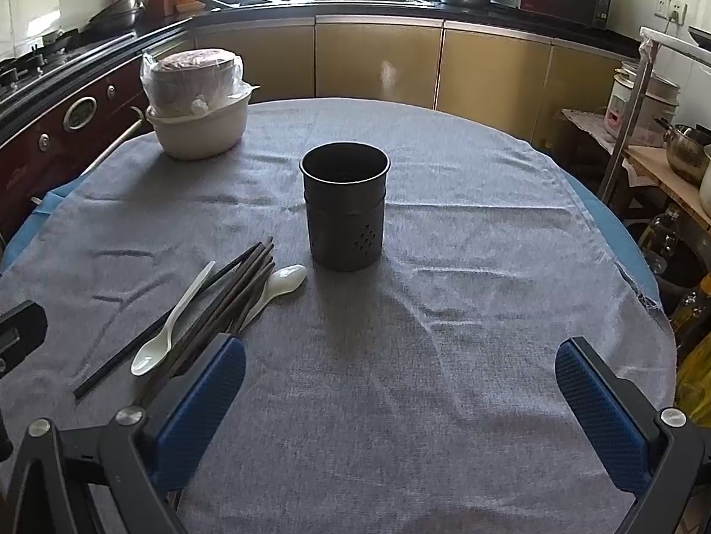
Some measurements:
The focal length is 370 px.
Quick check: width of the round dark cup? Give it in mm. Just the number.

72

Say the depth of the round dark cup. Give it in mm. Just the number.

312

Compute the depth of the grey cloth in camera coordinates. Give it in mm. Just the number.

327

